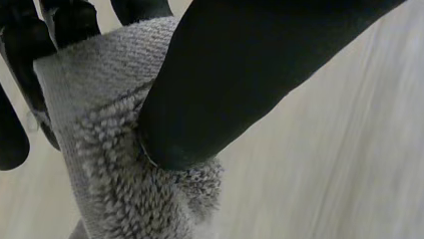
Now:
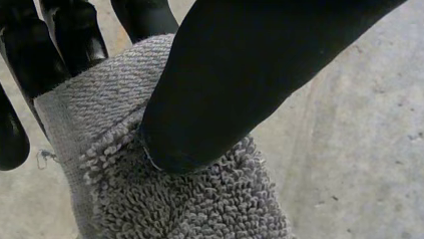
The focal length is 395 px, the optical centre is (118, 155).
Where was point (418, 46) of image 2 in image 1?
out of view
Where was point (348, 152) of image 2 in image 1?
[417, 122]
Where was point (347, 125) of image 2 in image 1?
[417, 90]
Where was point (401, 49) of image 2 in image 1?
out of view
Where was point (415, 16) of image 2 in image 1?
out of view
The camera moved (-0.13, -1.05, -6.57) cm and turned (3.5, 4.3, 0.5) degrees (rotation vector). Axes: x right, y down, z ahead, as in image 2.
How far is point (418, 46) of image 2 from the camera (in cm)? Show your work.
In image 1: out of view, so can't triangulate
Depth by eye: about 67.6 cm
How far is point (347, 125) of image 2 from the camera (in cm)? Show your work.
In image 1: (417, 90)
Lens distortion: too large to triangulate
Depth by eye: about 66.5 cm
